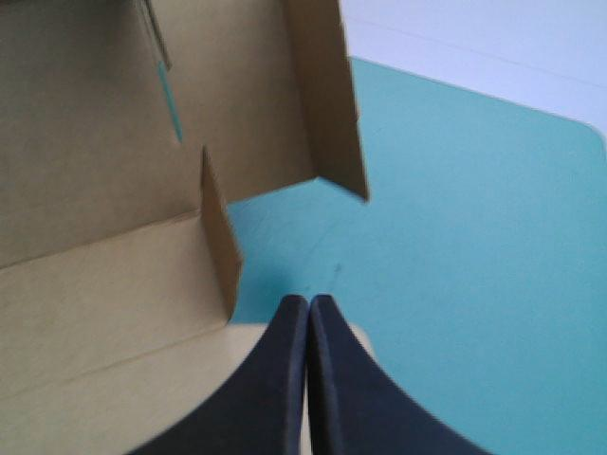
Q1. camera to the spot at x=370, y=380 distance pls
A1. 80 mm.

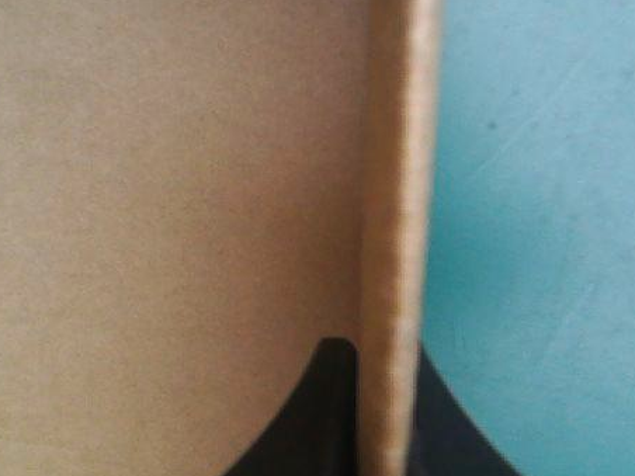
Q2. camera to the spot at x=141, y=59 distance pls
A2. 158 mm.

